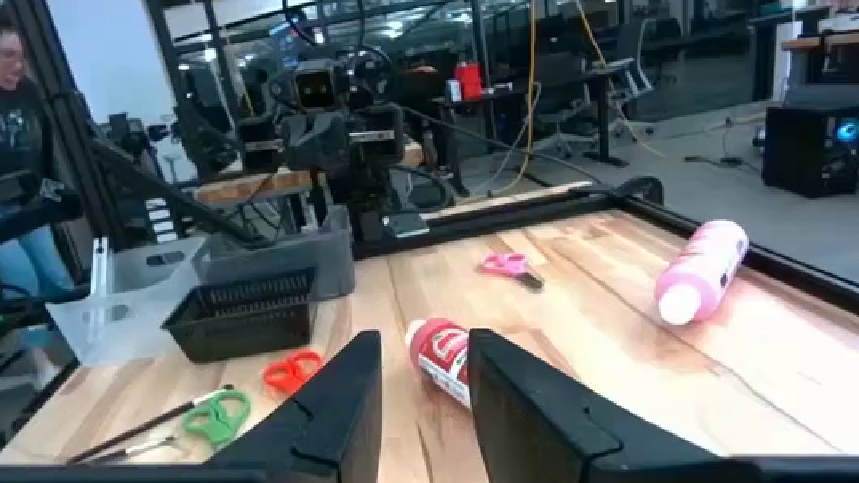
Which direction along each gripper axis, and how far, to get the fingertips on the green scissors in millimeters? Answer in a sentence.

Travel 154 millimeters left, 212 millimeters down and 258 millimeters forward.

